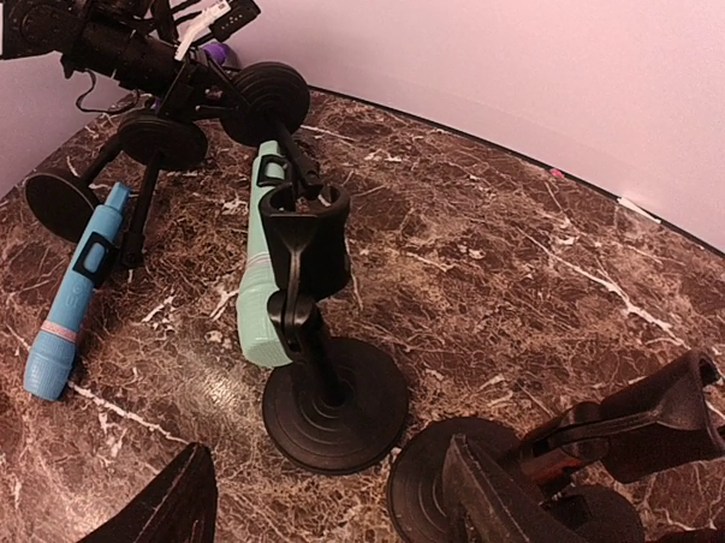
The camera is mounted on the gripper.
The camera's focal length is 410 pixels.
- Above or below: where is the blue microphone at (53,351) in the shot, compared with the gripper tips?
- In the shot, the blue microphone at (53,351) is above the gripper tips.
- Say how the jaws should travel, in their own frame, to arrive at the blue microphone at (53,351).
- The fingertips will meet the blue microphone at (53,351) after a gripper-frame move of 25.0 cm left, 12.4 cm down and 17.8 cm forward.
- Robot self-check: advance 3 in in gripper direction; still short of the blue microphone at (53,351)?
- yes
